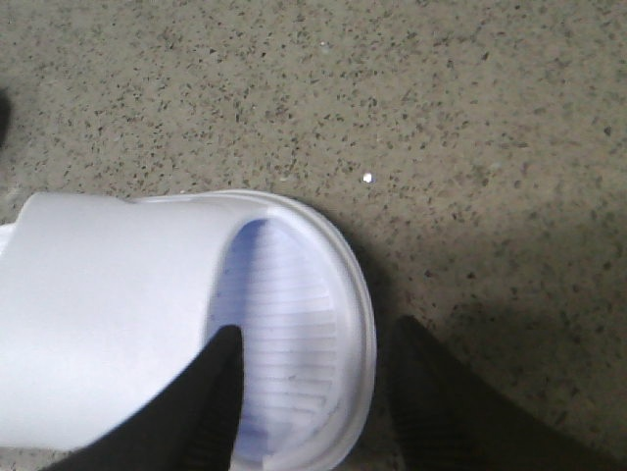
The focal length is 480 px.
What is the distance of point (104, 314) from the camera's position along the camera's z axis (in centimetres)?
15.2

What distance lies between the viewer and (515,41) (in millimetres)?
189

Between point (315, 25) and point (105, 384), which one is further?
point (315, 25)

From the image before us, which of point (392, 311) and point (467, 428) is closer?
point (467, 428)

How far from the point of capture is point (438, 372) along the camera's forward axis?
88mm

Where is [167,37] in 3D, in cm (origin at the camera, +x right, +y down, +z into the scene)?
(-8.3, -10.3, 26.6)

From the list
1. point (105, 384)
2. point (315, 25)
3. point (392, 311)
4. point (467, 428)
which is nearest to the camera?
point (467, 428)

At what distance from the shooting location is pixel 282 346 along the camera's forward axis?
16.3 centimetres

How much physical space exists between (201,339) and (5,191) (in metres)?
0.193

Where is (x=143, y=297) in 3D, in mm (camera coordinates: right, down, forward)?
(-55, 23, 153)

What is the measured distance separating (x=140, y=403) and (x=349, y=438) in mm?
63

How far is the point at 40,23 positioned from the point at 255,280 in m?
0.263

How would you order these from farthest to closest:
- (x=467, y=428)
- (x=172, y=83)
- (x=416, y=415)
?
(x=172, y=83) > (x=416, y=415) > (x=467, y=428)

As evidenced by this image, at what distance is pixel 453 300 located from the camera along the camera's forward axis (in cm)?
16.4

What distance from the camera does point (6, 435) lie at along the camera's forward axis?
155mm

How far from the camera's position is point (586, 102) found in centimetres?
17.1

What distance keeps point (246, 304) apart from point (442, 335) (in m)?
0.068

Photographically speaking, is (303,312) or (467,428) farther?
(303,312)

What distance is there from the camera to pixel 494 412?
75 millimetres

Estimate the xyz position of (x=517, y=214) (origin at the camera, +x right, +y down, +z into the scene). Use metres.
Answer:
(0.069, -0.004, 0.166)

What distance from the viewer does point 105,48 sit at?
0.283m

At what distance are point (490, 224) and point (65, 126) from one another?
9.16 inches

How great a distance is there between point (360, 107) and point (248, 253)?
8.1 centimetres
